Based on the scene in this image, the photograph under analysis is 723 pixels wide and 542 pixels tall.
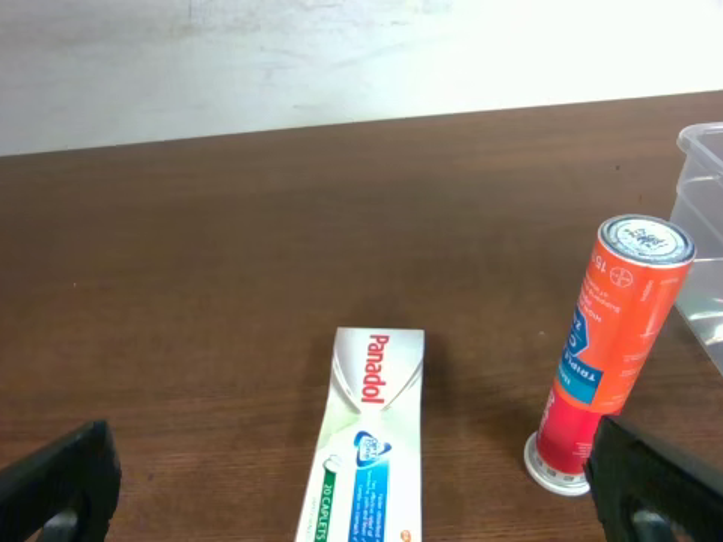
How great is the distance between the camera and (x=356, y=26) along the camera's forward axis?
0.53 meters

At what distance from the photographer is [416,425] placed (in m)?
0.23

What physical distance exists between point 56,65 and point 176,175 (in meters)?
0.19

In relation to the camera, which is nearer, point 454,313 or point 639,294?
point 639,294

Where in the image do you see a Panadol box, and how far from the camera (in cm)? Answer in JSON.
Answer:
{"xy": [369, 437], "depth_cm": 22.6}

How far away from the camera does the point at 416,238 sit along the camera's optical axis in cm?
39.6

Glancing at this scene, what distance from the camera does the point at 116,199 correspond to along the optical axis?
487 mm

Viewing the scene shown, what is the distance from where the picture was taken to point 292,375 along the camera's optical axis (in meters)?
0.29

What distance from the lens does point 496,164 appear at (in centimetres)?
48.0

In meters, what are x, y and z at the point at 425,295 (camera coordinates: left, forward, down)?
(-0.045, 0.342, 0.017)

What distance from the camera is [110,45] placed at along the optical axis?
529 millimetres

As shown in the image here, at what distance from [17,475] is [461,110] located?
1.922ft

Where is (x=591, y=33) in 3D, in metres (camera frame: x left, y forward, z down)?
(-0.253, 0.537, -0.262)

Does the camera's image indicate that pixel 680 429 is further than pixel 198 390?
No

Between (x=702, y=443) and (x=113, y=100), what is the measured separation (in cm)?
62.8

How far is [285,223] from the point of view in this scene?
428mm

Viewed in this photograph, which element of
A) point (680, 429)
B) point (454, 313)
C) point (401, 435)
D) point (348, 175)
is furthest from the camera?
point (348, 175)

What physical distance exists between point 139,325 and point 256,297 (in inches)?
3.27
